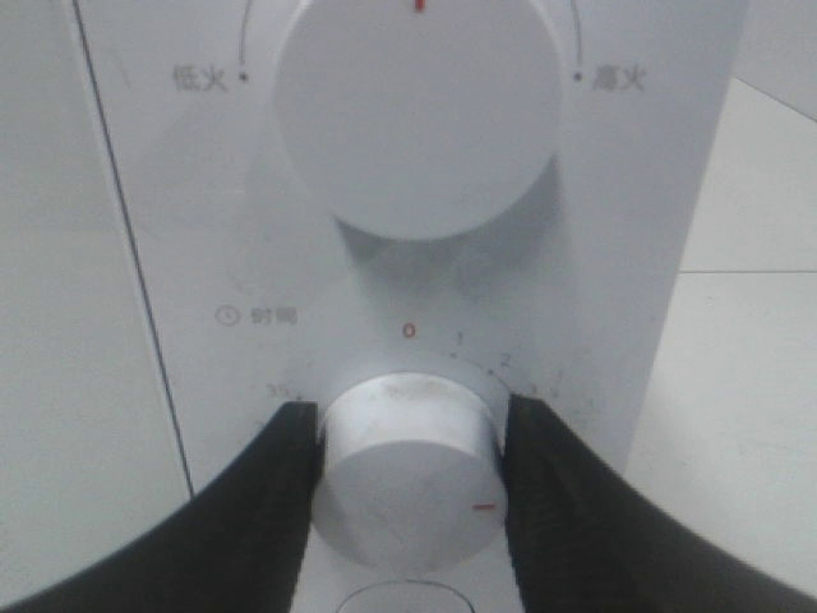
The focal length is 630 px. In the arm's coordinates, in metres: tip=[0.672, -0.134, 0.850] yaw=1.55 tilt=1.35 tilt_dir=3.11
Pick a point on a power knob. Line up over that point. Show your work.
Power knob: at (416, 115)
Spot straight below the gripper: (409, 447)
Gap right in the image: about -0.002 m
Gap up in the image: about -0.006 m (measured parallel to the ground, though from here the point appears above the landing spot)
Image right, in the arm's axes = (cos(yaw), sin(yaw)) = (cos(1.55), sin(1.55)) = (0.021, 1.000)
Image up, in the arm's axes = (-sin(yaw), cos(yaw)) = (-1.000, 0.021)
Move = gap right * image right + gap up * image up = -0.002 * (0.021, 1.000) + (-0.006) * (-1.000, 0.021) = (0.006, -0.002) m
Goal = tip + move = (0.672, -0.134) + (0.006, -0.002) = (0.678, -0.136) m
Length of the move = sqrt(0.006^2 + (-0.002)^2) = 0.006 m
Lined up before the move (within 0.02 m)? 0.006 < 0.02, so yes
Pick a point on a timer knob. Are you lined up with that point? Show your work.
Timer knob: at (409, 473)
Spot straight below the gripper: (409, 447)
Gap right in the image: about -0.001 m
Gap up in the image: about -0.009 m
Image right, in the arm's axes = (cos(yaw), sin(yaw)) = (cos(1.55), sin(1.55)) = (0.021, 1.000)
Image up, in the arm's axes = (-sin(yaw), cos(yaw)) = (-1.000, 0.021)
Move = gap right * image right + gap up * image up = -0.001 * (0.021, 1.000) + (-0.009) * (-1.000, 0.021) = (0.009, -0.001) m
Goal = tip + move = (0.672, -0.134) + (0.009, -0.001) = (0.681, -0.135) m
Length of the move = sqrt(0.009^2 + (-0.001)^2) = 0.009 m
Lined up (within 0.02 m)? 0.009 < 0.02, so yes
